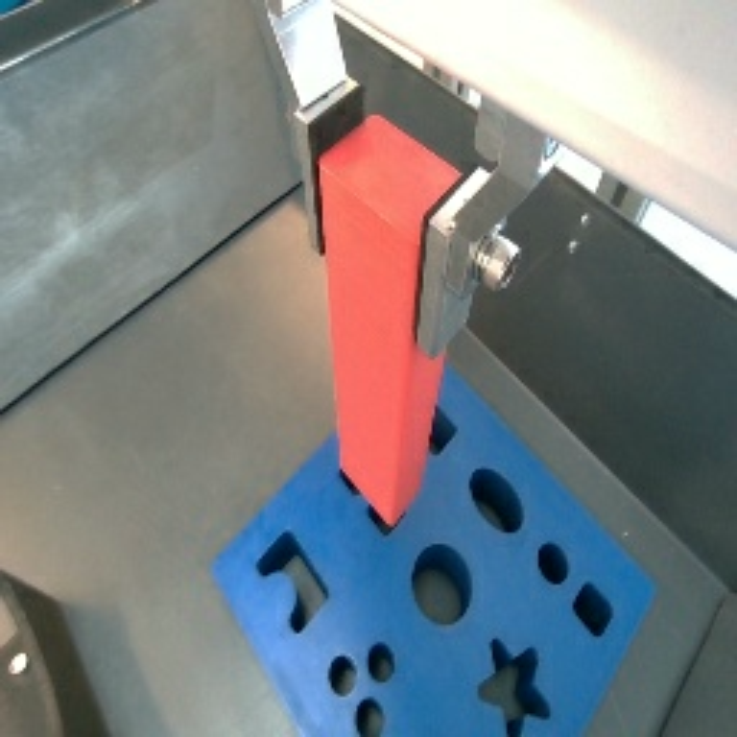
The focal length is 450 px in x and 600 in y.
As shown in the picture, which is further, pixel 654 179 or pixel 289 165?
pixel 289 165

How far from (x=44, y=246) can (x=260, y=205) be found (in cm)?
23.3

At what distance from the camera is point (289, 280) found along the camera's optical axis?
1.684 ft

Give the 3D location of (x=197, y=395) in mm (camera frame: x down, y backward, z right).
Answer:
(21, -450, -164)

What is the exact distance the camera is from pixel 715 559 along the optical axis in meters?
0.364

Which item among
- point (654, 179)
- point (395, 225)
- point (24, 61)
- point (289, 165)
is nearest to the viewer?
point (654, 179)

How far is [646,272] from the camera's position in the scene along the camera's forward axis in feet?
1.090

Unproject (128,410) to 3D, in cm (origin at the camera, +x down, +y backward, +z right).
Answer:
(3.1, -44.5, -23.1)

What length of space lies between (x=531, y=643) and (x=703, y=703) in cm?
13.2

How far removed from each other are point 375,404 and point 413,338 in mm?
41

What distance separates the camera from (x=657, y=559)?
0.374m

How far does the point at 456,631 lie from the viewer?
0.306 meters

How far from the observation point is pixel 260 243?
540 mm

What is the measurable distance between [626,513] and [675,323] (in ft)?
0.445

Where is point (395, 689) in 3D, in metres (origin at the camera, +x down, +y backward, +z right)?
(0.158, -0.292, 0.023)

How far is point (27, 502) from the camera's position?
0.406 m

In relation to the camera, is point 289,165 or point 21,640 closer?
point 21,640

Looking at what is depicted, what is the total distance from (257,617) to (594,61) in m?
0.315

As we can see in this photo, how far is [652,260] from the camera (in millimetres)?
327

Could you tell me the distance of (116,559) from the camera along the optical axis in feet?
1.254

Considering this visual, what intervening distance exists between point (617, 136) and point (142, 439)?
1.466 feet

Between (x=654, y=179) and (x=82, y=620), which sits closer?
(x=654, y=179)

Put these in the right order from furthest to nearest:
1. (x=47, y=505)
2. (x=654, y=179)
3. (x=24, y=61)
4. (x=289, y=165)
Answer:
(x=289, y=165) > (x=24, y=61) > (x=47, y=505) > (x=654, y=179)
